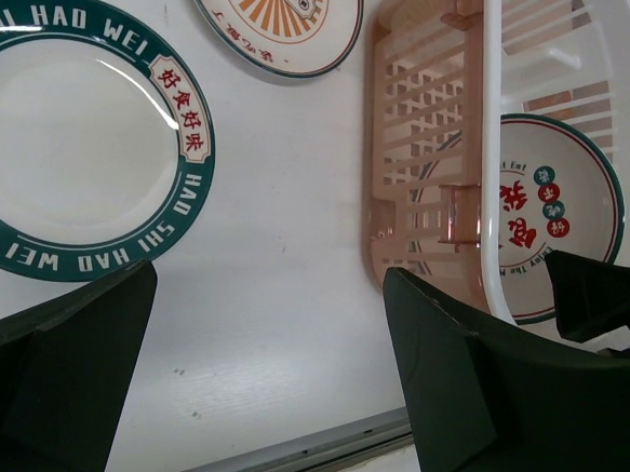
Estimate the distance between the camera and the teal-rimmed plate at 57,134.
approximately 296 mm
What left-right shift would put the TCP in line with the teal-rimmed plate at 57,134?
154 mm to the left
